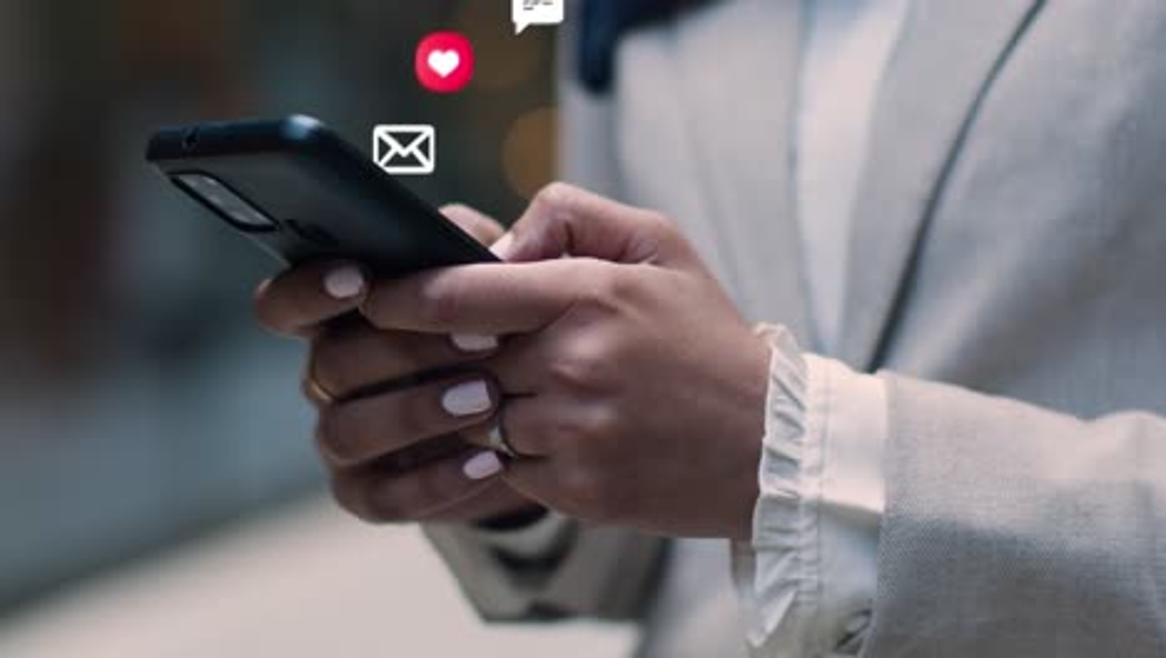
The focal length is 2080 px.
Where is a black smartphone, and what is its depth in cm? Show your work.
Pixel: (310, 195)
Edge pixels: (153, 138), (497, 260)
Size in the image = √((497 − 153)² + (260 − 138)²) = 365 px
True size ≈ 12.0 cm
Depth = focal length × true size ÷ size in the image = 2080 × 12.0 ÷ 365 = 68.4 cm
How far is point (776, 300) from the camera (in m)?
0.857
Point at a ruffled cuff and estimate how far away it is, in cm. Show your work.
Pixel: (781, 507)
Edge pixels: (776, 634), (788, 332)
Size in the image = √((788 − 776)² + (634 − 332)²) = 302 px
True size ≈ 10.5 cm
Depth = focal length × true size ÷ size in the image = 2080 × 10.5 ÷ 302 = 72.3 cm
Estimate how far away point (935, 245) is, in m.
0.817
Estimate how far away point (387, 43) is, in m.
0.842
